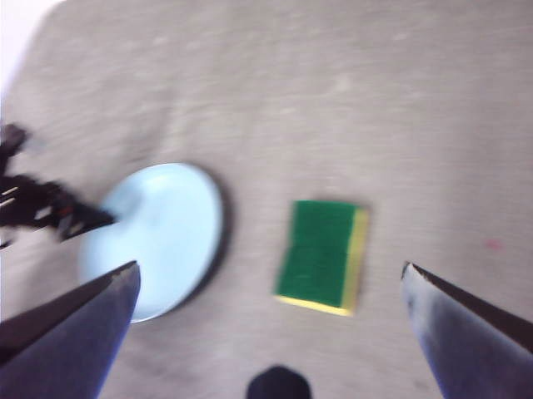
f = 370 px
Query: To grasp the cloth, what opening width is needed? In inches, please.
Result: 2.9 inches
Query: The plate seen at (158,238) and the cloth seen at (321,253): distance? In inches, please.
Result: 8.9 inches
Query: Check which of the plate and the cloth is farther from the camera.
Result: The plate
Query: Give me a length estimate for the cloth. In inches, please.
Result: 4.2 inches
